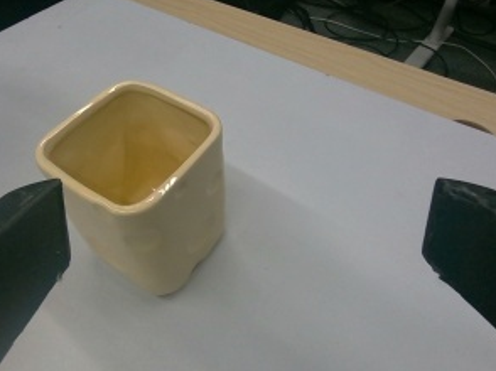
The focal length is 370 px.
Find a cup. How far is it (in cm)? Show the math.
Position in the image: (132, 154)
Opposite edges: (91, 103), (210, 252)
Size in the image = sqrt((210 - 91)^2 + (252 - 103)^2) = 191 px
True size ≈ 12.4 cm
Distance = focal length * true size / size in the image = 370 * 12.4 / 191 = 24.0 cm
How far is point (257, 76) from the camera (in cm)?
40.2
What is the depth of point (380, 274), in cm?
25.1
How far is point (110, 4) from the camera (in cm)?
53.4
